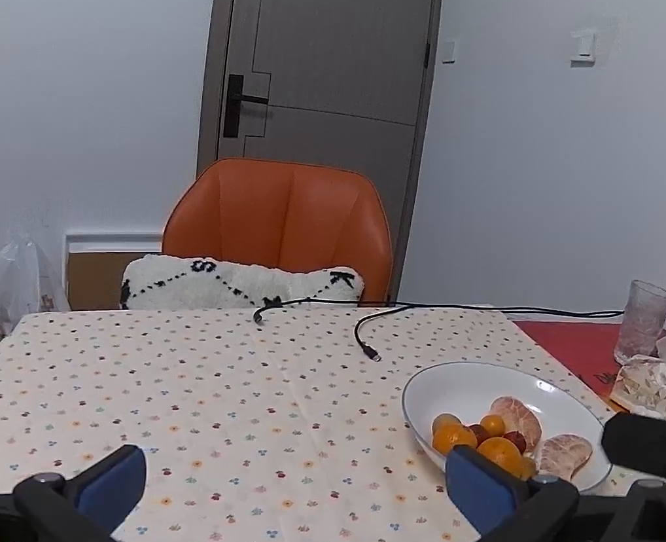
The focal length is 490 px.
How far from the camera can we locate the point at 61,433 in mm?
342

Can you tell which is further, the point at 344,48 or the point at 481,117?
the point at 344,48

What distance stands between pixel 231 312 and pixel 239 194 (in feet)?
1.48

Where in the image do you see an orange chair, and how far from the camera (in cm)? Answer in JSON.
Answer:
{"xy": [280, 225], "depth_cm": 104.0}

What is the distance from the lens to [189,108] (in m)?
1.62

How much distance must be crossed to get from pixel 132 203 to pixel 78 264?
0.967 feet

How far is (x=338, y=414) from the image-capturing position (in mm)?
436

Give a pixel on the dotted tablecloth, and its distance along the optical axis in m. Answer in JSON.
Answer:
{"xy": [238, 408], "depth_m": 0.423}

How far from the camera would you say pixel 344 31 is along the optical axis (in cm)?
168.9

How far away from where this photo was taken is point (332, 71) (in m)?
1.73

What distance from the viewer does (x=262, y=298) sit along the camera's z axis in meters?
0.91

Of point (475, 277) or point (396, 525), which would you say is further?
point (475, 277)

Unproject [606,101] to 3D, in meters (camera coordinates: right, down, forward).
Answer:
(0.691, -0.449, 1.046)

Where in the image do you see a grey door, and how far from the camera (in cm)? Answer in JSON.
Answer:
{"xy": [323, 29], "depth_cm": 166.3}

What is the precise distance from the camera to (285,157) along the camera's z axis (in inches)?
70.08

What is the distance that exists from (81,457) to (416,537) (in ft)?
0.85

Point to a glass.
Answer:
(647,320)

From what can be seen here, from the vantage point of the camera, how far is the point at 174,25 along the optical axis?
1.51m

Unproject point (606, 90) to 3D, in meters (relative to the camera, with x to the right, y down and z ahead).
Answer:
(0.696, -0.478, 1.042)

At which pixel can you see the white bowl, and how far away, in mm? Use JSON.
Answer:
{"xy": [473, 379], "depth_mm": 479}

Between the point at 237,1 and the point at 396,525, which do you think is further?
the point at 237,1

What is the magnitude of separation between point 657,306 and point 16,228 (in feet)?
6.20
